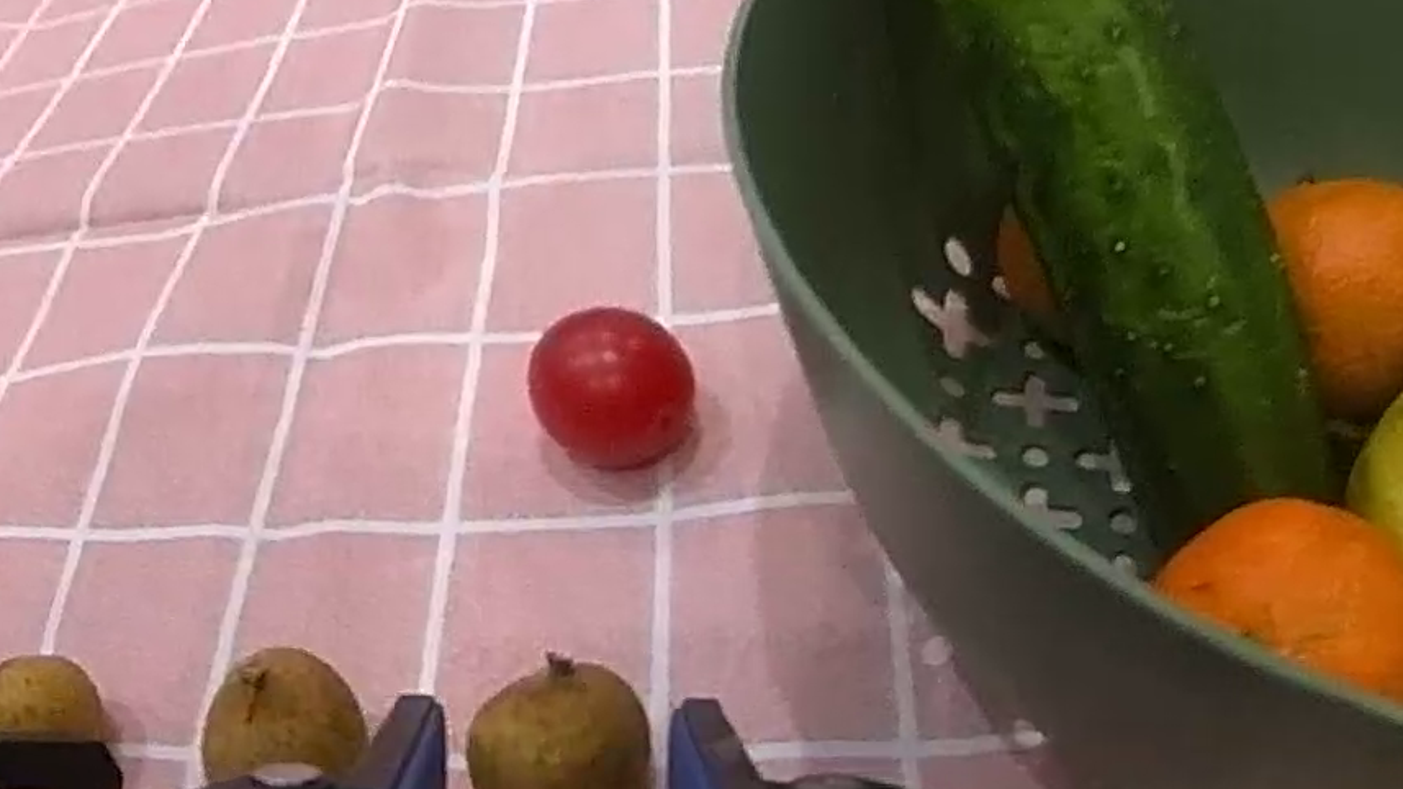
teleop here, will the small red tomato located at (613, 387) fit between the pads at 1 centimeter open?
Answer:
no
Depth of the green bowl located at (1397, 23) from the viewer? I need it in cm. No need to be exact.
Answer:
20 centimeters
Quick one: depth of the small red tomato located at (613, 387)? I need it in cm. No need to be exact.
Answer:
21 centimeters
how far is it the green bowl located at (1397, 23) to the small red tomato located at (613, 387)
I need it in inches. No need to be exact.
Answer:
7 inches
